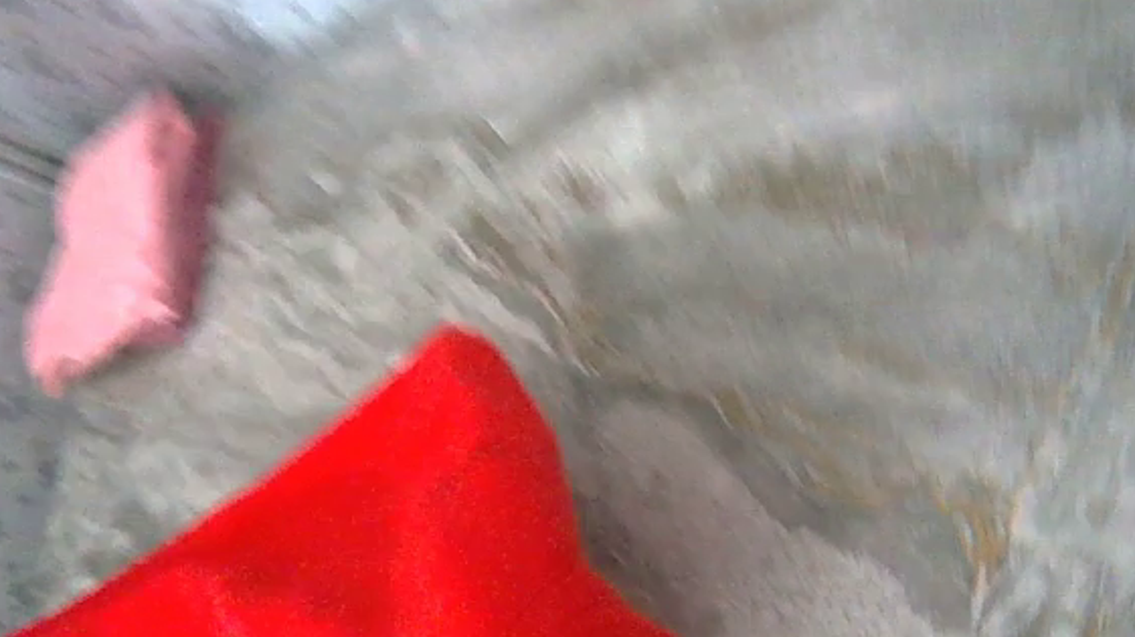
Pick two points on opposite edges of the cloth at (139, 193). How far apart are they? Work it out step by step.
Actual size ≈ 22.7 cm
Edges: (97, 364), (165, 91)
Size in the image = √((165 − 97)² + (364 − 91)²) = 281 px
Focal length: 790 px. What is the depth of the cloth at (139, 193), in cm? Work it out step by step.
Distance = focal length × actual size ÷ size in the image = 790 × 22.7 ÷ 281 = 63.8 cm
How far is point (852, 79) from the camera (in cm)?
31.9
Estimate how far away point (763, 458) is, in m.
0.305
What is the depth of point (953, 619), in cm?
25.3
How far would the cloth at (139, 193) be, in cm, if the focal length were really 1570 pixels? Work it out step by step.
Distance = focal length × actual size ÷ size in the image = 1570 × 22.7 ÷ 281 = 126.8 cm
